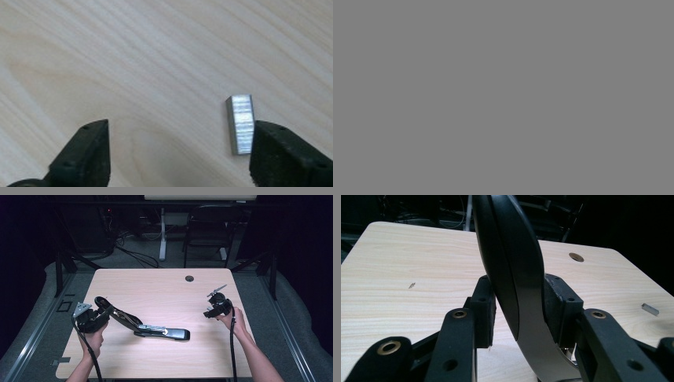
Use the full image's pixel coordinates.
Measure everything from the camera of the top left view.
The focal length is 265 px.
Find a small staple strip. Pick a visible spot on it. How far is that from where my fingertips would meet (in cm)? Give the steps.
Where the fingertips would meet: at (178, 137), depth ≈ 11.2 cm
Small staple strip: at (239, 124), depth ≈ 15.1 cm
Ahead = object depth - fingertip depth = 15.1 - 11.2 = 3.9 cm
Right of the fingertips ≈ 3.8 cm
Down from the fingertips ≈ -0.5 cm
Straight-line distance = √(ahead² + right² + down²) = √(3.9² + 3.8² + (-0.5)²) = 5.5 cm
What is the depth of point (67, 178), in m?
0.068
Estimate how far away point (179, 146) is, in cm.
15.7
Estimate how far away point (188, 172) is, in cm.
15.4
